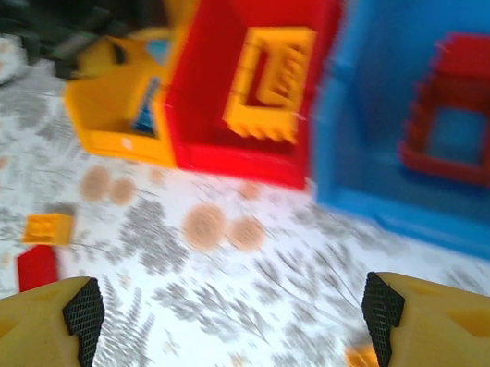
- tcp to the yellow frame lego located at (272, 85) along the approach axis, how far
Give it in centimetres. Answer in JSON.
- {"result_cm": 23.9}
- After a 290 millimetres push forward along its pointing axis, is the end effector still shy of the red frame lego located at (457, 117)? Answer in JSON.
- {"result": false}
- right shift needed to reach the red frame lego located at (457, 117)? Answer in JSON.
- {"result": true}
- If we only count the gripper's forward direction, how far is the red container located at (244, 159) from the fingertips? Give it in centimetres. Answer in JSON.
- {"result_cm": 18.9}
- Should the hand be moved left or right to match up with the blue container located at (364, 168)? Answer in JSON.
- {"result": "right"}
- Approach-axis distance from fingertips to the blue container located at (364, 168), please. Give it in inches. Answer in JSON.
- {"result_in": 7.3}
